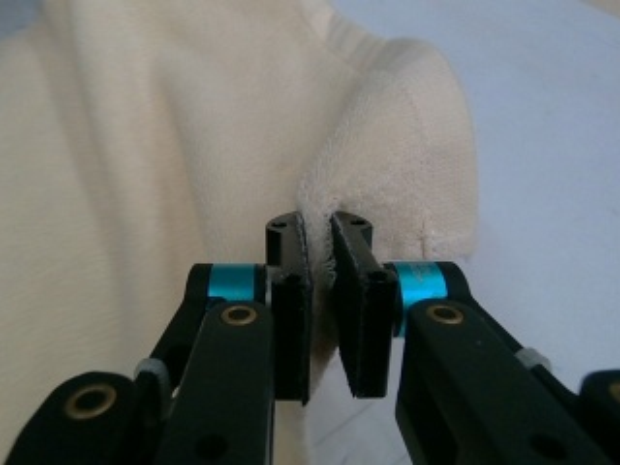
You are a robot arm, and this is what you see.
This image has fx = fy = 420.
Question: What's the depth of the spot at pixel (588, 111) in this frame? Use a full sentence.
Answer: From where the picture was taken, the spot at pixel (588, 111) is about 22.2 centimeters away.

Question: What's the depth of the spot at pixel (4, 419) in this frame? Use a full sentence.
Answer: From where the picture was taken, the spot at pixel (4, 419) is about 14.7 centimeters away.

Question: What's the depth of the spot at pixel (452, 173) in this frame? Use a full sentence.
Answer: From where the picture was taken, the spot at pixel (452, 173) is about 17.0 centimeters away.

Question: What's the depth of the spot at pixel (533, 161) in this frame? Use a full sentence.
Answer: From where the picture was taken, the spot at pixel (533, 161) is about 20.6 centimeters away.

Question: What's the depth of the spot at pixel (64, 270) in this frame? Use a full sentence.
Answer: From where the picture was taken, the spot at pixel (64, 270) is about 18.0 centimeters away.

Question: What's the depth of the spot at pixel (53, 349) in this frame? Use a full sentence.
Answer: From where the picture was taken, the spot at pixel (53, 349) is about 16.1 centimeters away.

